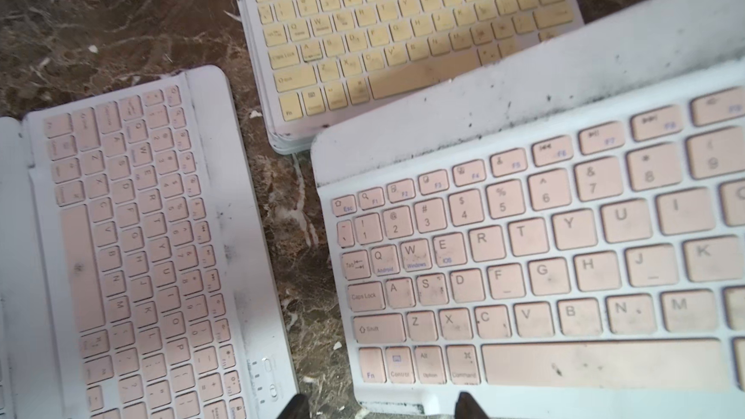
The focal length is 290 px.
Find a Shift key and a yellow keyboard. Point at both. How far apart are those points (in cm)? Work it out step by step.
Shift key: at (296, 76), depth ≈ 21.1 cm
Yellow keyboard: at (342, 52), depth ≈ 21.6 cm
Difference across the image ≈ 3.8 cm
Depth difference = 21.6 - 21.1 = 0.5 cm
Distance = √(difference across the image² + depth difference²) = √(3.8² + 0.5²) = 3.8 cm
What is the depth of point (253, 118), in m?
0.223
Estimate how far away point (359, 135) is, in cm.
14.8
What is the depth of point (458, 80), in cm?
12.9
